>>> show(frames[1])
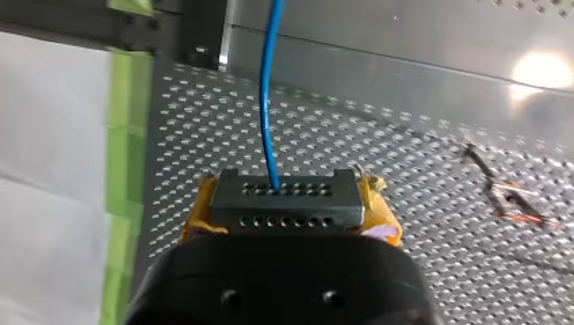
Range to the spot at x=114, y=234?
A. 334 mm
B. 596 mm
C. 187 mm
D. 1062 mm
B
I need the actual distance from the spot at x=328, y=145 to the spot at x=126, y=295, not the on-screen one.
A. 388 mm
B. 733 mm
A
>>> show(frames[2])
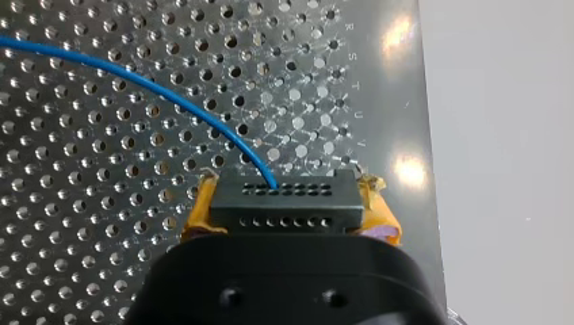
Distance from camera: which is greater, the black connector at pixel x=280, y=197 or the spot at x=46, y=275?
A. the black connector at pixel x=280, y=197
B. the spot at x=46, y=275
B
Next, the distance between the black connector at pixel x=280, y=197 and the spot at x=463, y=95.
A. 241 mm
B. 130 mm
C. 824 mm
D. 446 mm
A
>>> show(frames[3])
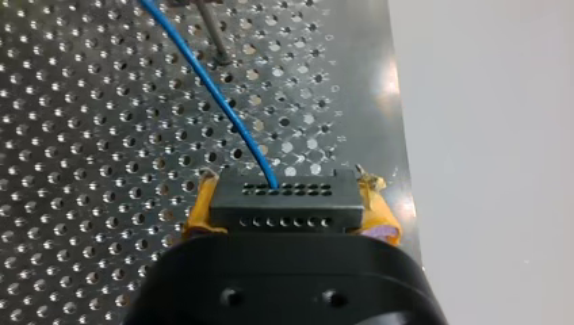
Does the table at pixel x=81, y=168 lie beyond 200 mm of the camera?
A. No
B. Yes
B
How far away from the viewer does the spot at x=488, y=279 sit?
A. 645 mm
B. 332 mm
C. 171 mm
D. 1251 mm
B
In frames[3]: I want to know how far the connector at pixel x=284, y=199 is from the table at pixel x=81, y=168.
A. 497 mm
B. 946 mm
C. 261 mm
C
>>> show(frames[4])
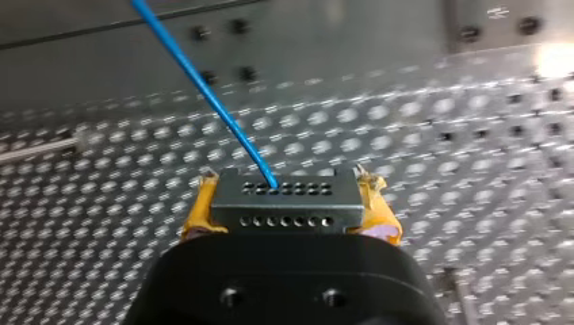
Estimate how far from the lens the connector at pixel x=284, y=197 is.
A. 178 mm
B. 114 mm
B
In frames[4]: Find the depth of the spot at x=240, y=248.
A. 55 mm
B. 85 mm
B
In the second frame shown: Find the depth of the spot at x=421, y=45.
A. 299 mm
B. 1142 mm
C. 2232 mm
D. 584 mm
A
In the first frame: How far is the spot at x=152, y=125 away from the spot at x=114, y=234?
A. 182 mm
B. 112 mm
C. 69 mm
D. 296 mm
A
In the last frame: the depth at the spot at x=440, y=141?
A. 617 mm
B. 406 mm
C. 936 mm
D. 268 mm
D
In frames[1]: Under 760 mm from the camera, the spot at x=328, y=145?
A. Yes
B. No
A
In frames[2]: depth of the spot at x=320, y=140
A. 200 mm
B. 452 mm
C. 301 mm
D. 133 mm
C
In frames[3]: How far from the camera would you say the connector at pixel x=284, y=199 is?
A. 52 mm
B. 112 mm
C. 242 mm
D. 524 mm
B
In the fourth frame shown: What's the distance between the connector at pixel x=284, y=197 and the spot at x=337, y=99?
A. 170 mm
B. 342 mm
A
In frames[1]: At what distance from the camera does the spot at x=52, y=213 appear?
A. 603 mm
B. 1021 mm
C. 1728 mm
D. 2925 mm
A
